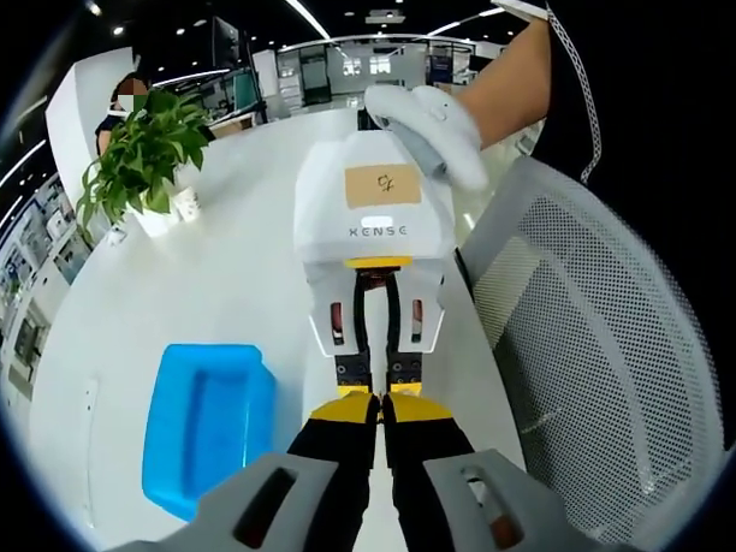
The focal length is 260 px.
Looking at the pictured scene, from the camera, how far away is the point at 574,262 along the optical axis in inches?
7.16

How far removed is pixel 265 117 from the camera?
4.443ft

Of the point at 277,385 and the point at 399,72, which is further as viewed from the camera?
the point at 399,72

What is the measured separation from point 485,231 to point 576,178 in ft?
0.448

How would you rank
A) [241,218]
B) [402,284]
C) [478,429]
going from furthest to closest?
[241,218]
[478,429]
[402,284]

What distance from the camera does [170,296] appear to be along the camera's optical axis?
317 millimetres

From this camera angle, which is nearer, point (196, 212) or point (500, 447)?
point (500, 447)

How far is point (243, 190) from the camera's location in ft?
1.801

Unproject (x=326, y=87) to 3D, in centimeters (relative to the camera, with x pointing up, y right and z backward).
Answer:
(418.4, -96.8, -445.0)

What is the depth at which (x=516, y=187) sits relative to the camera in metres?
0.235

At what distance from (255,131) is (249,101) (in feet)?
0.989

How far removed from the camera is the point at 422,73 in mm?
3994

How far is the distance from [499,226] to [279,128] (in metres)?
1.255

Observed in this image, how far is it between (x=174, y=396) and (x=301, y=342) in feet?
0.510

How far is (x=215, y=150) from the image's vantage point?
101.9cm

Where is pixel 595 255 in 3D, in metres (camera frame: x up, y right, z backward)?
(0.019, 0.199, -0.156)

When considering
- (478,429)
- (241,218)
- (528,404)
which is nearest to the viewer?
(478,429)

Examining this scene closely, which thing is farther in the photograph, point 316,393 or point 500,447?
point 316,393

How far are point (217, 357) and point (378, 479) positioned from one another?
178 millimetres

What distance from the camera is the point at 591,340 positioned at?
150mm

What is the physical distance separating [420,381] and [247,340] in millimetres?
200

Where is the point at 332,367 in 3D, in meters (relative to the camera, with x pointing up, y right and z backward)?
(-0.087, -0.035, -0.232)

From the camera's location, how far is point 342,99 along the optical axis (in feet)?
14.608
